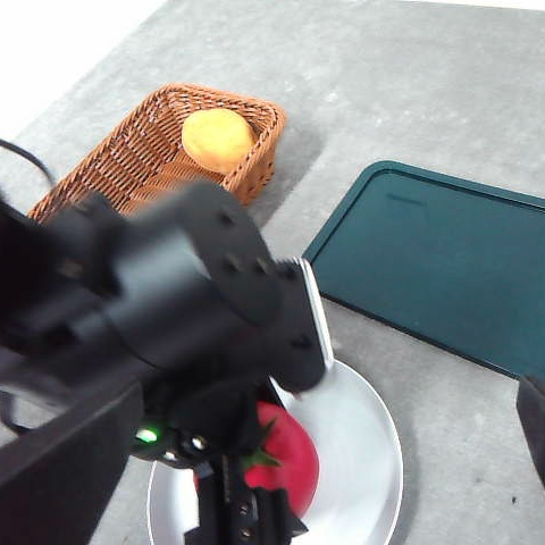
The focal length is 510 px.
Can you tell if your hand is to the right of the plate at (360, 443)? No
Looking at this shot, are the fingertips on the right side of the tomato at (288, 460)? Yes
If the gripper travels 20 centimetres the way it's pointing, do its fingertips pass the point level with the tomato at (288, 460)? Yes
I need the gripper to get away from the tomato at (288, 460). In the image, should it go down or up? Up
